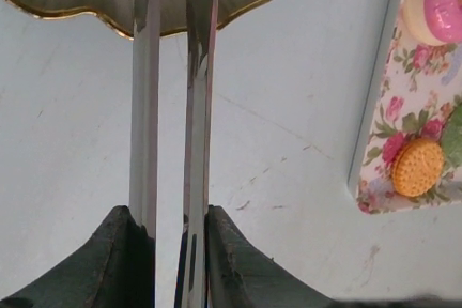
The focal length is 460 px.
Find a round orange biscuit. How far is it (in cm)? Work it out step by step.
Location: (419, 158)
Opposite edges: (404, 194), (431, 140)
Span in pixels = √((431 − 404)² + (194 − 140)²) = 60 px
Actual span ≈ 4.7 cm
Distance = focal length × actual span / span in pixels = 460 × 4.7 / 60 = 36.0 cm
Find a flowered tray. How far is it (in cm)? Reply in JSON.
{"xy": [429, 77], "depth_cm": 34.6}
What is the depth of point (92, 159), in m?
0.269
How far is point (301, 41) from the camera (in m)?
0.294
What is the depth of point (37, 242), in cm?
27.4
